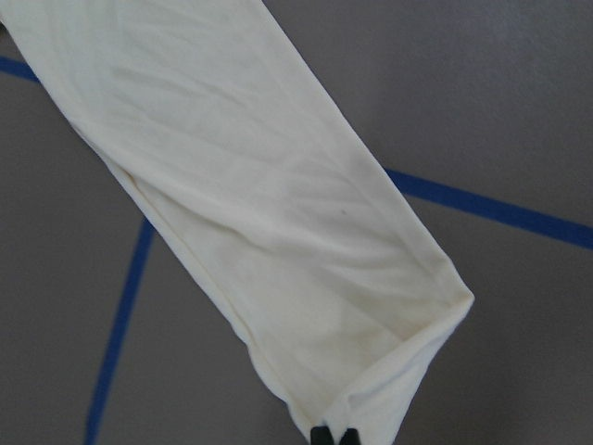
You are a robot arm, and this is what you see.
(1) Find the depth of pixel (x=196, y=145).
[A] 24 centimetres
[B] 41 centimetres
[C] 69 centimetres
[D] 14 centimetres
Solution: A
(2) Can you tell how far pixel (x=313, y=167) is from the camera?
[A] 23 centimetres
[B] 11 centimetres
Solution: A
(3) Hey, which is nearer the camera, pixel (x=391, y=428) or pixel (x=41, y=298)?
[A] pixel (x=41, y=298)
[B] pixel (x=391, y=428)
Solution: B
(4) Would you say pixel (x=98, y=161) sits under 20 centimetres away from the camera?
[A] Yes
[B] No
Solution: B
